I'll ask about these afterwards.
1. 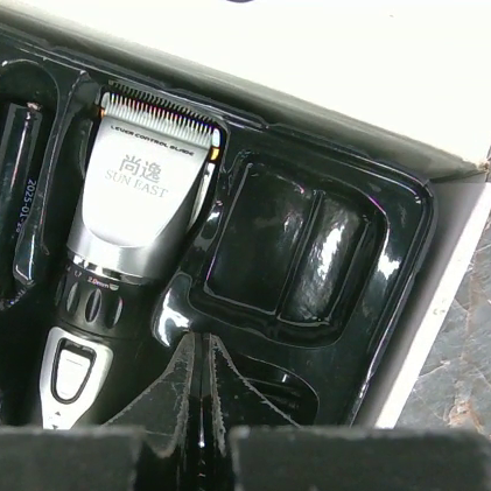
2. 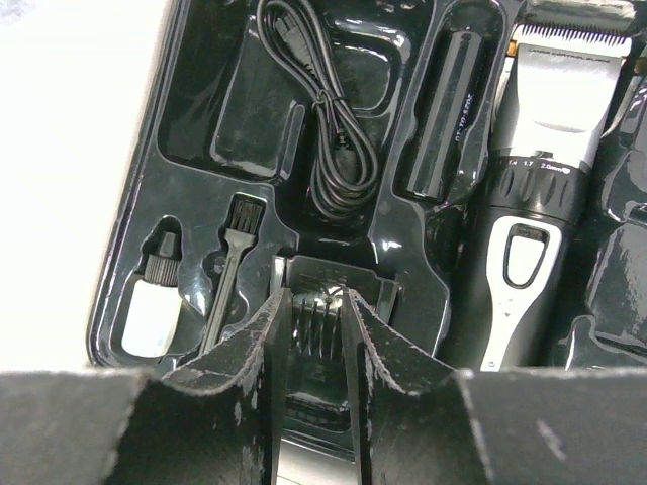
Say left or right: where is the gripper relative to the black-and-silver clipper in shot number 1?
Right.
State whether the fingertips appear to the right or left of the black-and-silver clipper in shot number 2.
Left.
